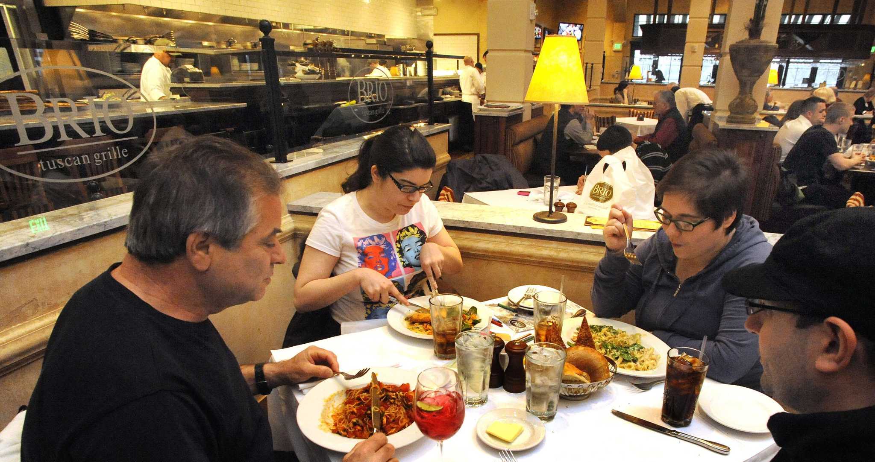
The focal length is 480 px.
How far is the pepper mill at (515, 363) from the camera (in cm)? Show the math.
Opposite edges: (516, 339), (513, 393)
Physical size: about 14.9 cm
Size in pixels = sqrt((516 - 513)^2 + (393 - 339)^2) = 54 px
Distance = focal length * physical size / size in pixels = 480 * 14.9 / 54 = 132.4 cm
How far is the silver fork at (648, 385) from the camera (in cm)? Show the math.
Opposite edges: (632, 385), (664, 381)
Physical size: about 9.0 cm
Size in pixels = sqrt((664 - 632)^2 + (385 - 381)^2) = 32 px
Distance = focal length * physical size / size in pixels = 480 * 9.0 / 32 = 135.0 cm
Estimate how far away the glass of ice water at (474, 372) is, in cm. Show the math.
Opposite edges: (474, 330), (474, 406)
Physical size: about 19.8 cm
Size in pixels = 406 - 330 = 76 px
Distance = focal length * physical size / size in pixels = 480 * 19.8 / 76 = 125.1 cm
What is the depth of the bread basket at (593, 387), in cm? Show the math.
Opposite edges: (561, 397), (614, 362)
Physical size: about 16.9 cm
Size in pixels = sqrt((614 - 561)^2 + (397 - 362)^2) = 64 px
Distance = focal length * physical size / size in pixels = 480 * 16.9 / 64 = 126.7 cm
